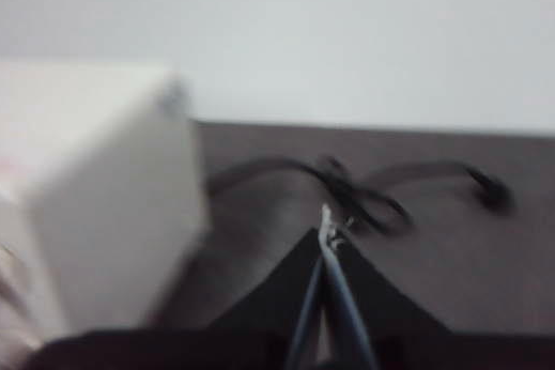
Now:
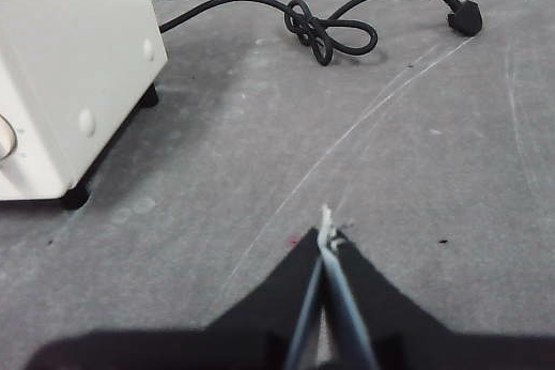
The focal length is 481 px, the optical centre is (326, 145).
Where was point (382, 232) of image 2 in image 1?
out of view
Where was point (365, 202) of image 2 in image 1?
out of view
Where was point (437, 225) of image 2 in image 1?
out of view
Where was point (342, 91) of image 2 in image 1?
hidden
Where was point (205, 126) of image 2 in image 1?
hidden
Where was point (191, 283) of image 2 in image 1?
out of view
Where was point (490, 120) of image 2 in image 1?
hidden
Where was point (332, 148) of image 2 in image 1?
hidden
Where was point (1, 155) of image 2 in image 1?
out of view
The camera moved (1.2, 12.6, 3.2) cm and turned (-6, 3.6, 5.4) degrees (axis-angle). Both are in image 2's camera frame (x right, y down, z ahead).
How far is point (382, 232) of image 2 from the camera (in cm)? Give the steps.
In image 1: out of view, so can't triangulate
Estimated depth ≈ 29.4 cm
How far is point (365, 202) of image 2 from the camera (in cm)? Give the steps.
In image 1: out of view, so can't triangulate
Estimated depth ≈ 31.8 cm
